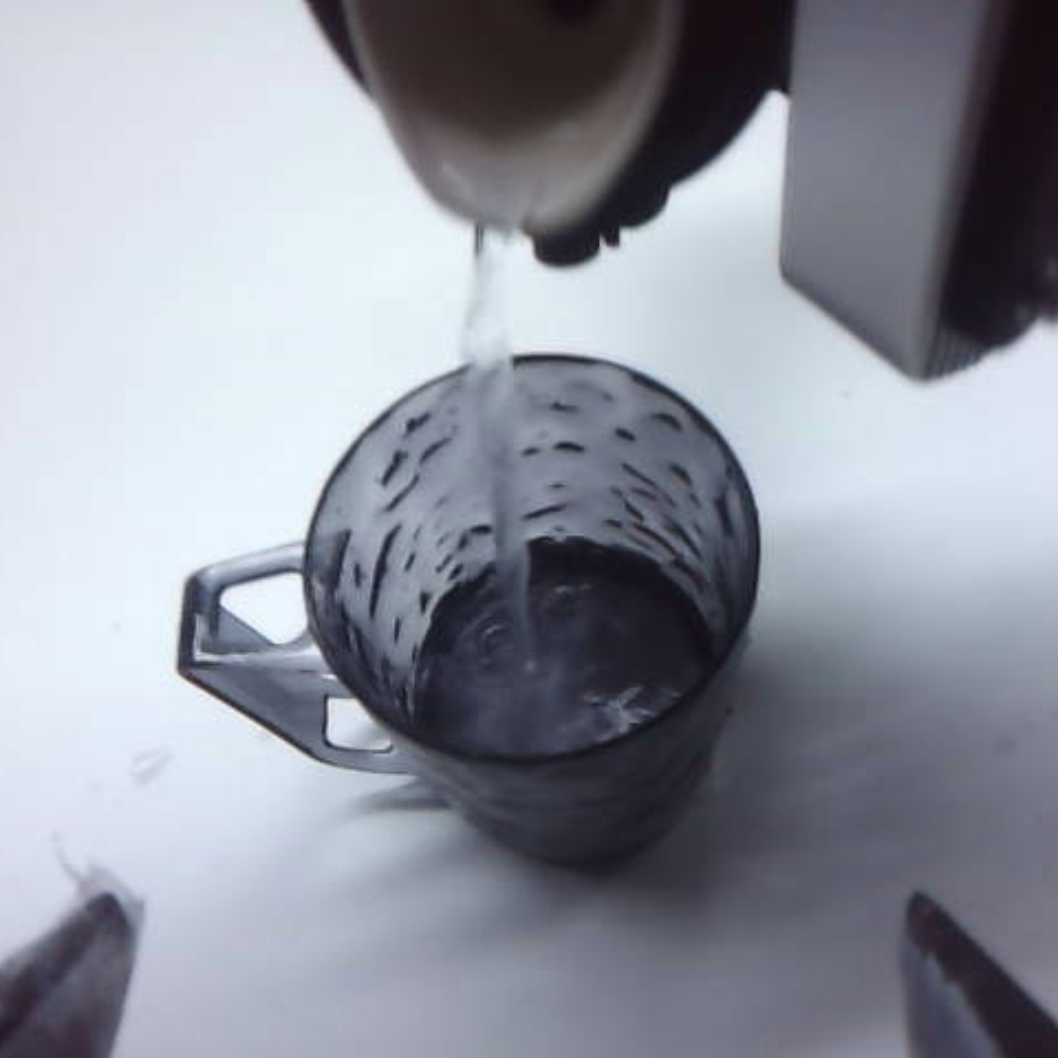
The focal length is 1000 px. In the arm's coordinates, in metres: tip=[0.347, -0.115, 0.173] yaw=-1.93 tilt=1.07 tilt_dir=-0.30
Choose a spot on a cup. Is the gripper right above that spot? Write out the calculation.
Cup: pixel (631, 505)
Spot straight below the gripper: below the picture
Error right in the picture ≈ 0.006 m
Error up in the picture ≈ 0.103 m
Picture right, in the arm's axes = (cos(yaw), sin(yaw)) = (cos(-1.93), sin(-1.93)) = (-0.352, -0.936)
Picture up, in the arm's axes = (-sin(yaw), cos(yaw)) = (0.936, -0.352)
Move = error right × picture right + error up × picture up = 0.006 × (-0.352, -0.936) + 0.103 × (0.936, -0.352) = (0.094, -0.042) m
Goal = tip + move = (0.347, -0.115) + (0.094, -0.042) = (0.441, -0.157) m
Length of the move = √(0.094² + (-0.042)²) = 0.103 m
Lined up (within 0.02 m)? 0.103 ≥ 0.02, so no
